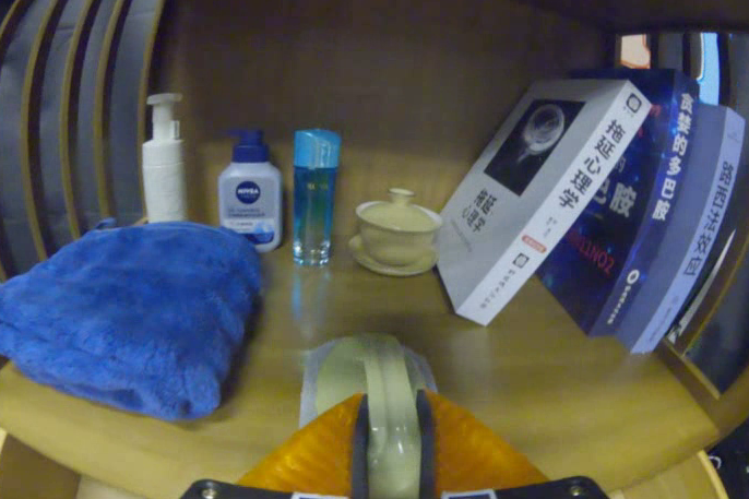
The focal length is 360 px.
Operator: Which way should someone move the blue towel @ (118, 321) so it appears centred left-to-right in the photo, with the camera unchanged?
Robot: right
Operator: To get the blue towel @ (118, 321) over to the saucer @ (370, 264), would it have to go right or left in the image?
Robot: right
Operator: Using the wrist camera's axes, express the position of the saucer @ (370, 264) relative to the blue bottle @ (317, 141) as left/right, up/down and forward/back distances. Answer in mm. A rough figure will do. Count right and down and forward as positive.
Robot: +42, +116, +49
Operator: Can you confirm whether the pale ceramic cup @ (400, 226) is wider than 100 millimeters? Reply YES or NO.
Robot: NO.
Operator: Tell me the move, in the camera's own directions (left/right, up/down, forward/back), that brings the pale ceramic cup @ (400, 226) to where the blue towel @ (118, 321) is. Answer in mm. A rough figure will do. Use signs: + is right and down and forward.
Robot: -141, +70, -162
